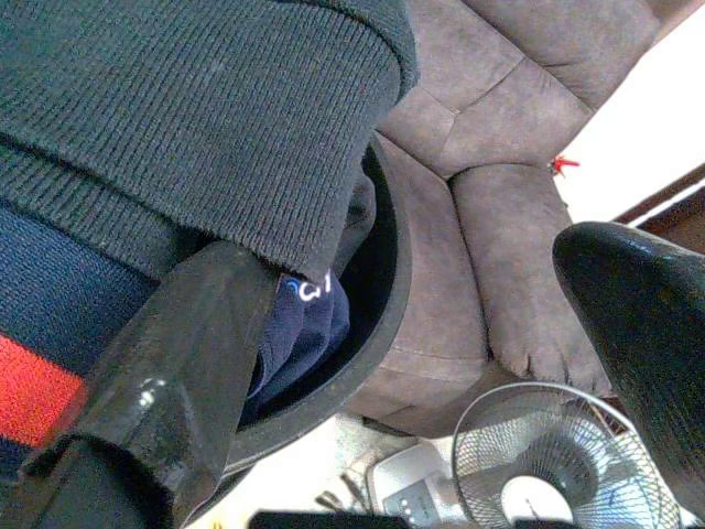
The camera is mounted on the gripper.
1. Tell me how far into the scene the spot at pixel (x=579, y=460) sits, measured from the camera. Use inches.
The depth is 28.1 inches.
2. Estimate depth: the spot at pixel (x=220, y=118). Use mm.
The camera is 94 millimetres from the spot at pixel (x=220, y=118).
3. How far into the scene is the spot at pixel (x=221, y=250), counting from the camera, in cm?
Roughly 7.6 centimetres.
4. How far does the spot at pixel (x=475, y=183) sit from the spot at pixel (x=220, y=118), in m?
The distance is about 0.965 metres.
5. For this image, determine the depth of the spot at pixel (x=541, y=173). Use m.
Maybe 1.046 metres.
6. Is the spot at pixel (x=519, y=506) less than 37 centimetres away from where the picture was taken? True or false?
false
